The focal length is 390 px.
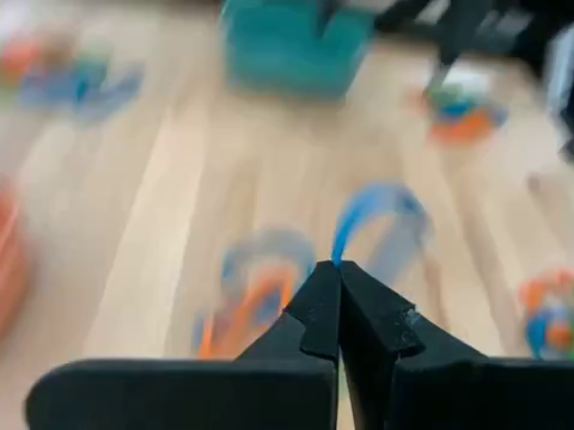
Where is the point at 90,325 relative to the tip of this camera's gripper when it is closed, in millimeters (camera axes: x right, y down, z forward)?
(-136, 48, 133)

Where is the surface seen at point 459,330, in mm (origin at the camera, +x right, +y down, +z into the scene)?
(126, 84, 277)

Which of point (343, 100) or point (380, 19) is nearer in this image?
point (343, 100)

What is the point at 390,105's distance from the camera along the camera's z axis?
443 millimetres

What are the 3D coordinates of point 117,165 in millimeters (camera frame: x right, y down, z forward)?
(-140, -41, 326)

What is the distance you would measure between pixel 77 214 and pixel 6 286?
8.2 cm

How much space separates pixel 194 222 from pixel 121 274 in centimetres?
6.4

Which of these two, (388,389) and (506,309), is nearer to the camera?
(388,389)

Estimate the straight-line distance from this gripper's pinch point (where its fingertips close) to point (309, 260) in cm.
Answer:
18.7

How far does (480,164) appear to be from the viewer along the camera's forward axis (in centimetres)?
40.1

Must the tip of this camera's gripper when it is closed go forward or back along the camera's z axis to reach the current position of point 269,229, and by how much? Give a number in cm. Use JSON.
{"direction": "forward", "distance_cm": 19.9}

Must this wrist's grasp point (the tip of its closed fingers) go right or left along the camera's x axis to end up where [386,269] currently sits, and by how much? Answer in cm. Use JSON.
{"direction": "right", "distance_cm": 6.4}

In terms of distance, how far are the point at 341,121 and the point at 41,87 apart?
0.960ft

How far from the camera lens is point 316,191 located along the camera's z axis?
341 mm

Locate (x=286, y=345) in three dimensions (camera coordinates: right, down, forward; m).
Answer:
(0.000, 0.021, 0.062)

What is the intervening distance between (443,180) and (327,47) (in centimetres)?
21.2

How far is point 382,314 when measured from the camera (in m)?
0.072

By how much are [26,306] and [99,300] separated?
4.2 cm

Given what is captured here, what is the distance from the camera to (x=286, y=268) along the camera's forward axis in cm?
28.8

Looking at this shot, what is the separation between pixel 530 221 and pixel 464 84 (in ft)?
0.750

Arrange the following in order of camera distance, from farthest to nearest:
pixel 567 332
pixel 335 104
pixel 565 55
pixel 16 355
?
pixel 565 55 → pixel 335 104 → pixel 567 332 → pixel 16 355

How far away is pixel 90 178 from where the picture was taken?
0.314 meters

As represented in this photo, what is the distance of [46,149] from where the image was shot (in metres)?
0.325

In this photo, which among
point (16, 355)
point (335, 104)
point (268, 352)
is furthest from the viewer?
point (335, 104)

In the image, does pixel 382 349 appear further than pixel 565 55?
No

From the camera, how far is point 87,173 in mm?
316

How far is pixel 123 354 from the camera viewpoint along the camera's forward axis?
234 mm
